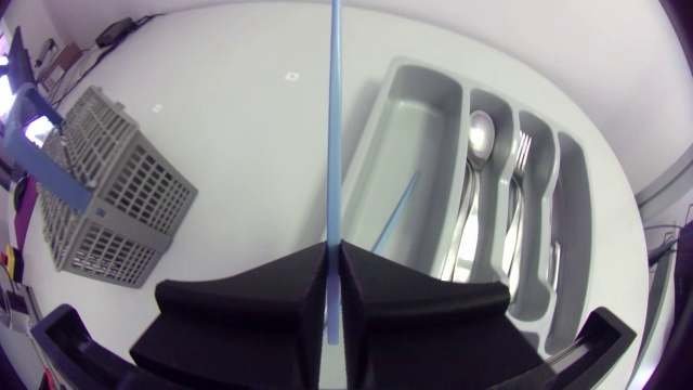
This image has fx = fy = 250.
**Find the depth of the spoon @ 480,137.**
Around 239 mm.

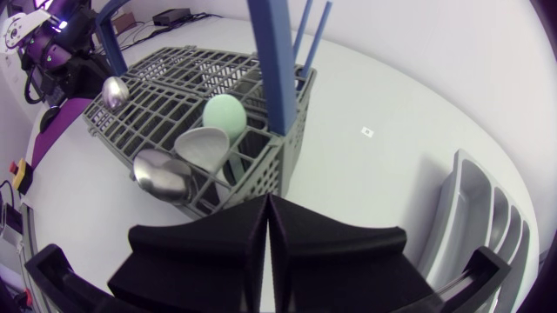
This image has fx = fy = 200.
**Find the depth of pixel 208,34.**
Around 545 mm.

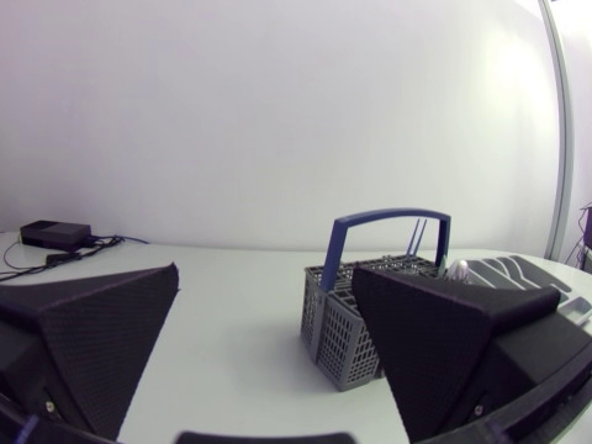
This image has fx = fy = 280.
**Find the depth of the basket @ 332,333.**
Around 318 mm.

